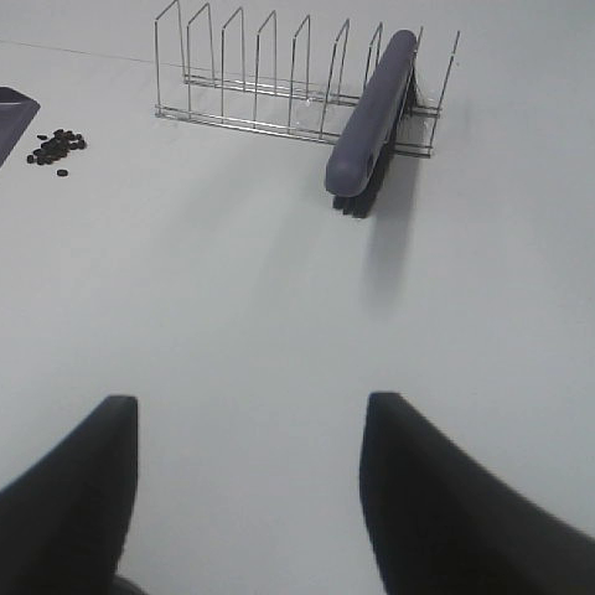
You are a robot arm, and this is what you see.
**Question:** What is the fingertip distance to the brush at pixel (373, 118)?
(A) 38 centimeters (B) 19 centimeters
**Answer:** (A) 38 centimeters

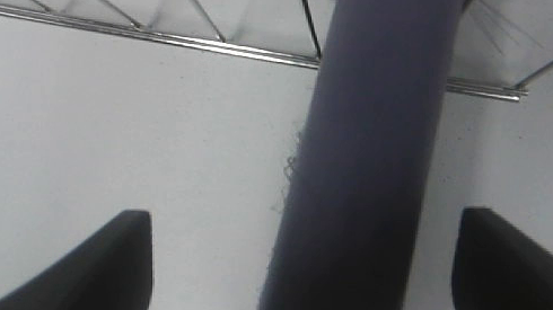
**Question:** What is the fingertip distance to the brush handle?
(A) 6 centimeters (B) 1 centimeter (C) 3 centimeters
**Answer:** (C) 3 centimeters

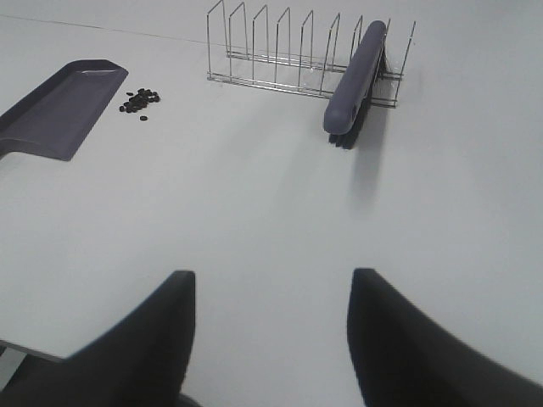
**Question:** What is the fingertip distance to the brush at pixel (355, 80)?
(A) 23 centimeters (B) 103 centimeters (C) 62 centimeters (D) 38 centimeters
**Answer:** (D) 38 centimeters

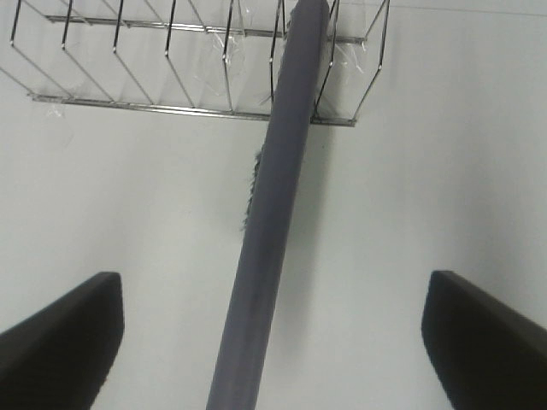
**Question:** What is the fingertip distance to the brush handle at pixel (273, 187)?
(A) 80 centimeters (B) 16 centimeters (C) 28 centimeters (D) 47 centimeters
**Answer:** (B) 16 centimeters

